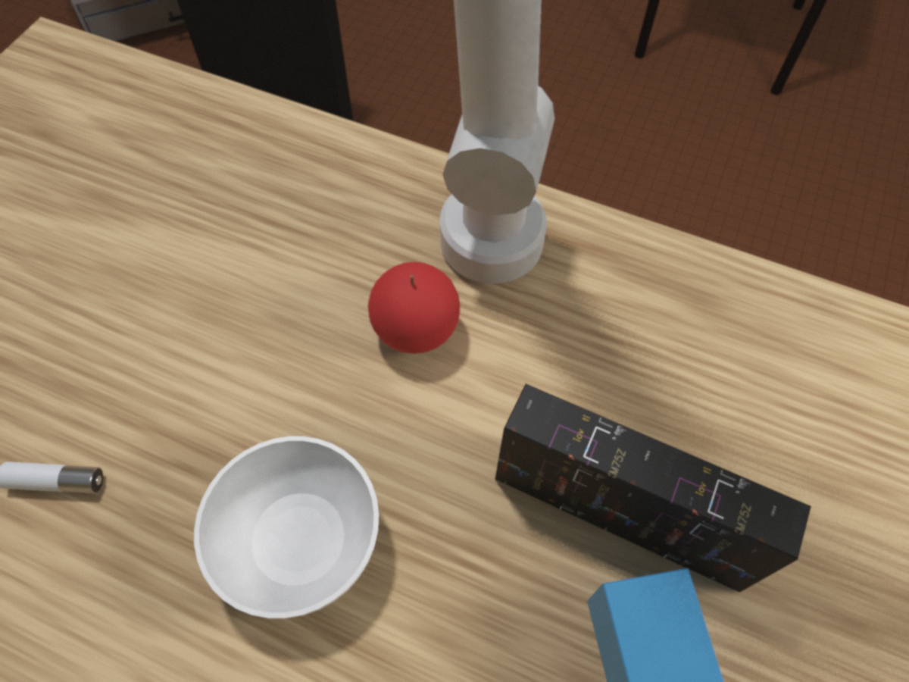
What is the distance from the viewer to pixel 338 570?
488 millimetres

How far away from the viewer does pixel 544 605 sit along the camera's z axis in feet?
1.60

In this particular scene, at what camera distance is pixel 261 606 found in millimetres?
461

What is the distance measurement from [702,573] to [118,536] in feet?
1.29

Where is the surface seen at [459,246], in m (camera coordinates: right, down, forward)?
(0.004, -0.074, 0.586)

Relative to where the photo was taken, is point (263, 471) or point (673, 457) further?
point (263, 471)

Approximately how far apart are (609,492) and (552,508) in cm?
7.4

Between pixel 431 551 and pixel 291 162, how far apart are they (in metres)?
0.37

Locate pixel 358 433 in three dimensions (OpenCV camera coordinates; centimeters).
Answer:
(-7.0, 6.7, 54.5)

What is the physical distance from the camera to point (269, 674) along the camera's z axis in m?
0.47

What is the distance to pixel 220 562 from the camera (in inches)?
18.70

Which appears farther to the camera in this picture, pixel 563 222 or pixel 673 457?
pixel 563 222

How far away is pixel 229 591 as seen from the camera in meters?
0.46

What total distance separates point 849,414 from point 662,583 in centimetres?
22.6

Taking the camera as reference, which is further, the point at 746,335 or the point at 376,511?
the point at 746,335

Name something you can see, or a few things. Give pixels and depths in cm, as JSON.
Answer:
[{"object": "box", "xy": [649, 492], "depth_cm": 42.8}, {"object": "battery", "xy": [51, 477], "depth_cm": 50.8}]

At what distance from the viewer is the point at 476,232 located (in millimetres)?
584

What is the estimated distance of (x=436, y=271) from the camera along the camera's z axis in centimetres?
54.7
